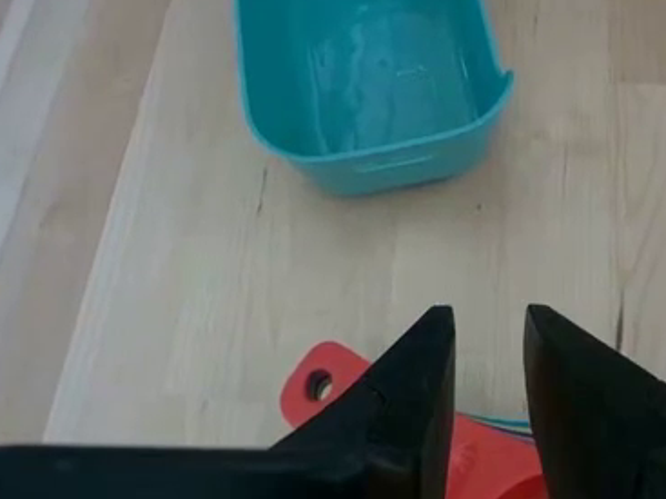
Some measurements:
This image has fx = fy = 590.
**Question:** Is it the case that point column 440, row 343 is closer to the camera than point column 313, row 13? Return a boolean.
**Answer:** True

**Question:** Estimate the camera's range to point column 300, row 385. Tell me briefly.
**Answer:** Approximately 19.9 cm.

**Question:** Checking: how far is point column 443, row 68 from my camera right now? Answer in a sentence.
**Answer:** It's about 28.5 cm away.

